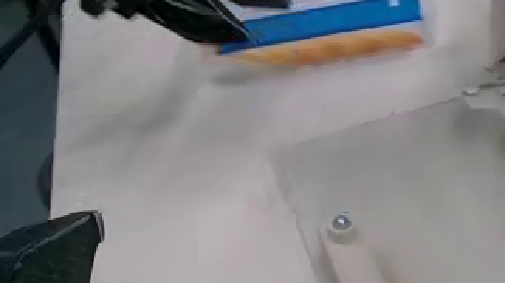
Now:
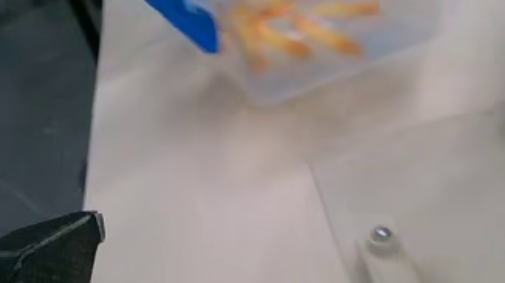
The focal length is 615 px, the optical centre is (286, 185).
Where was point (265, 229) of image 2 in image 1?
[231, 222]
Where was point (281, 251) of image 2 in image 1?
[246, 241]
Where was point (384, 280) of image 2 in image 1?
[344, 265]
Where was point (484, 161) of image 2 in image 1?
[435, 154]
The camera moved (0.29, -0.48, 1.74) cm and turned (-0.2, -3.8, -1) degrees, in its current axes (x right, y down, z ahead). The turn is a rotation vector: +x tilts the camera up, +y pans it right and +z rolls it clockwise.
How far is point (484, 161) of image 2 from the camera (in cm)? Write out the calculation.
Match in image 1: (435, 154)
Lens distortion: small
Corrected for the turn = (435, 154) rotated by (0.2, 3.8, 1) degrees = (480, 154)
Shift in y = 154 − 161 = -7 px, too small to triangulate
Depth ≈ 33.9 cm
